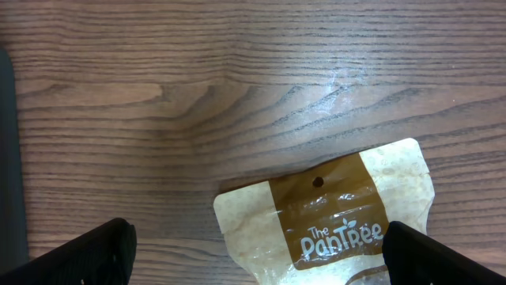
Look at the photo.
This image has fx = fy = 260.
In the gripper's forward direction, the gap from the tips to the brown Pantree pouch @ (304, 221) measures 6.4 centimetres.
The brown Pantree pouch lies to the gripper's right.
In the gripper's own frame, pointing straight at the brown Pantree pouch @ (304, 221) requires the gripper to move down.
